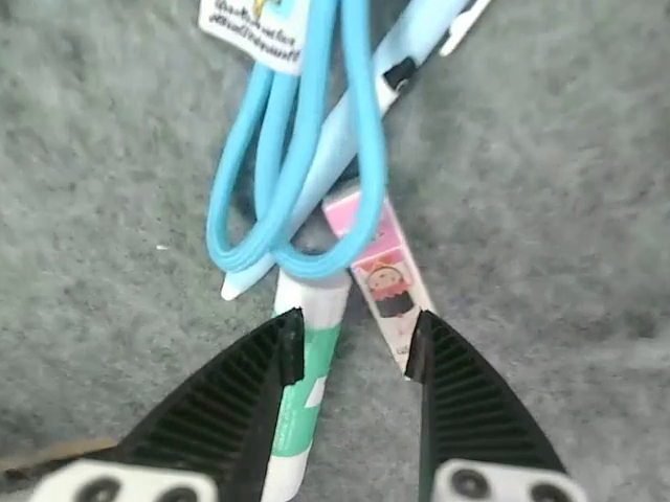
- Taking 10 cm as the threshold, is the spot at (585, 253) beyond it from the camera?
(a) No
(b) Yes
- (b) Yes
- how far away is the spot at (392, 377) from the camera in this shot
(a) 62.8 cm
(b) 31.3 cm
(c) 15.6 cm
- (c) 15.6 cm
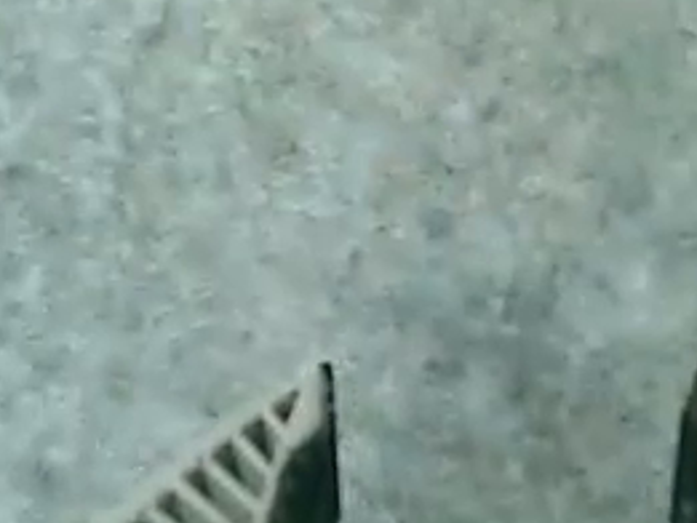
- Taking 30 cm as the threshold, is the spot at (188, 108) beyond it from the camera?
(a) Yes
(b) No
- (b) No
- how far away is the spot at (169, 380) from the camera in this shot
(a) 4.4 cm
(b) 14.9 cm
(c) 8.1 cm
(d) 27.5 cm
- (b) 14.9 cm
